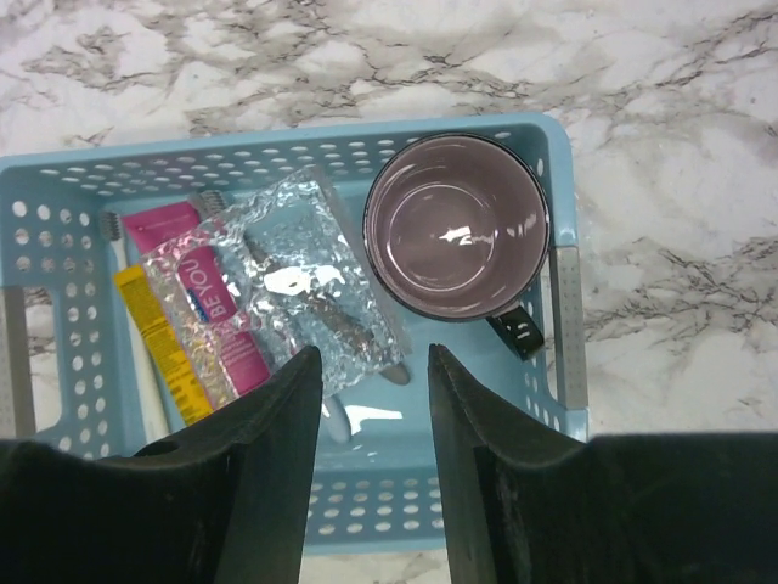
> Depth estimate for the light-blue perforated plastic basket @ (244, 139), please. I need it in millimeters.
230 millimeters
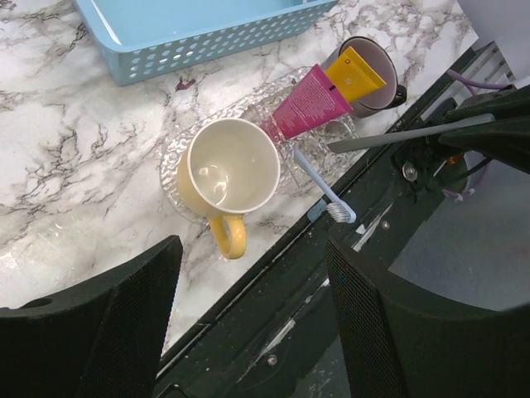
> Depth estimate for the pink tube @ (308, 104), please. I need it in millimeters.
280 millimeters
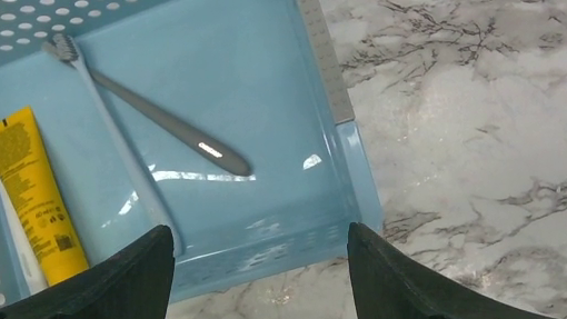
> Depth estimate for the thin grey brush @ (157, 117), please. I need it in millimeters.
315 millimeters
